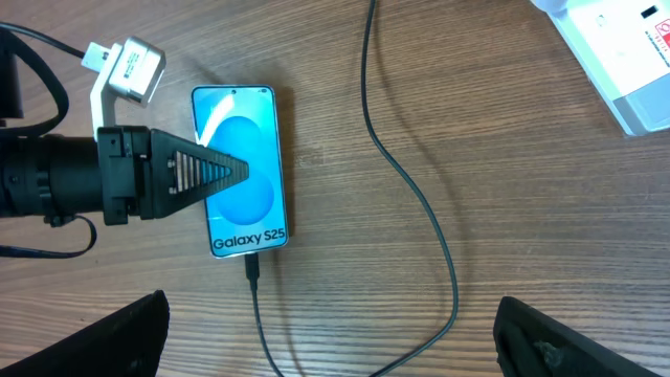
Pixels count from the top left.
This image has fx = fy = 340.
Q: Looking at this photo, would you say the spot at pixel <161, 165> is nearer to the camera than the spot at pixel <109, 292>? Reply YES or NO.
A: YES.
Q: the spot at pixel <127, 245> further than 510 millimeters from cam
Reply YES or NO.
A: NO.
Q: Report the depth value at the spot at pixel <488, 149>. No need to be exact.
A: 268 millimeters.
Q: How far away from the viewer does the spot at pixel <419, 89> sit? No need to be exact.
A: 282 millimeters.
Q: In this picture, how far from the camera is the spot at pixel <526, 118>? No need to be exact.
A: 259 millimeters.
